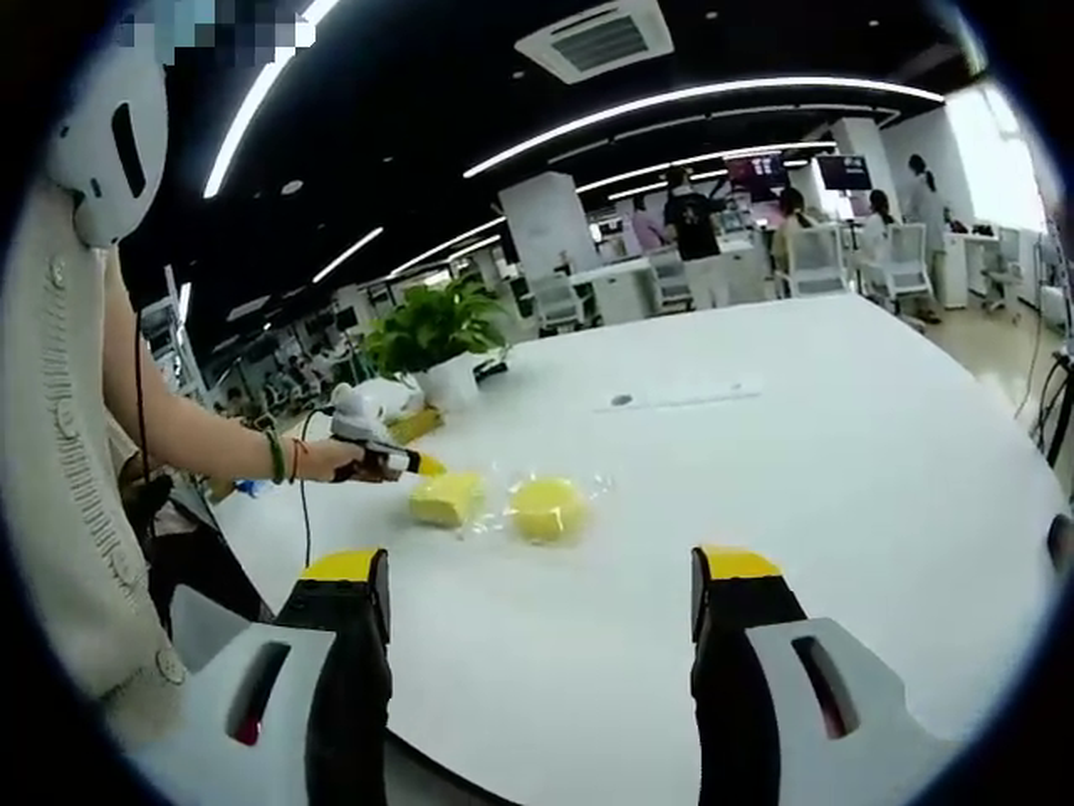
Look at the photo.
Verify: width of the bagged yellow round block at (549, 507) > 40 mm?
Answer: Yes.
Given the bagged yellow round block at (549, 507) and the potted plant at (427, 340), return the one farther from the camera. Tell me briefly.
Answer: The potted plant is the farther one.
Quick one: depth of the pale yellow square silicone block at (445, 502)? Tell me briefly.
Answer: 434 mm.
